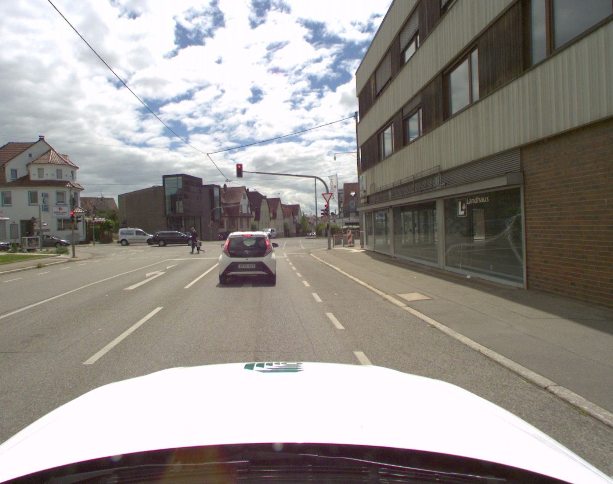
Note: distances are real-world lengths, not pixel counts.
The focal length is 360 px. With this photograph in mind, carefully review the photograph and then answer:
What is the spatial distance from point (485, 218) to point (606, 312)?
42.2 ft

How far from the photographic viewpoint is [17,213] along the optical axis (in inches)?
1565

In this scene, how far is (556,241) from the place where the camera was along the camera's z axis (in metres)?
7.28

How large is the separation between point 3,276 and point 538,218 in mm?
18064

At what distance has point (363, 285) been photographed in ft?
32.3

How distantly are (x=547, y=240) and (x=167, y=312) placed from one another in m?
7.49

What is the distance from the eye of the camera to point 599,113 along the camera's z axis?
6.05 m

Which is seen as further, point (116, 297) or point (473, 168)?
point (473, 168)

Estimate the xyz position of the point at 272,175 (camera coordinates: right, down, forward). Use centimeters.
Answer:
(-263, -478, 2535)

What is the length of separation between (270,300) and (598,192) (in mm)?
6032

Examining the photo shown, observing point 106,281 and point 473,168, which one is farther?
point 106,281

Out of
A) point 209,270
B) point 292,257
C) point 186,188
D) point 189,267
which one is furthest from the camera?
point 186,188

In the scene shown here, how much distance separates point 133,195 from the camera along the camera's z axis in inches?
2171

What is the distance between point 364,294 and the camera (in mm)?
8570

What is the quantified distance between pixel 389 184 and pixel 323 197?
9.81 meters

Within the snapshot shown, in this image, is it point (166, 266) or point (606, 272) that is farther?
point (166, 266)

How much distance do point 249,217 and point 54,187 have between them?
1616 inches

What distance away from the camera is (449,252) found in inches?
464

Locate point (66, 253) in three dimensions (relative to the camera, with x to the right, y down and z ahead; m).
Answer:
(-17.89, 0.81, 24.61)

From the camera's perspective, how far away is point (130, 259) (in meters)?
21.3

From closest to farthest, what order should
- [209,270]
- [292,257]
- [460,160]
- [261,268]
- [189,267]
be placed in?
[261,268]
[460,160]
[209,270]
[189,267]
[292,257]

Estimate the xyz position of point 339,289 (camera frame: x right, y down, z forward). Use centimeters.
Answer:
(76, 117, 923)

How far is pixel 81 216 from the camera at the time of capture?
43.4 meters
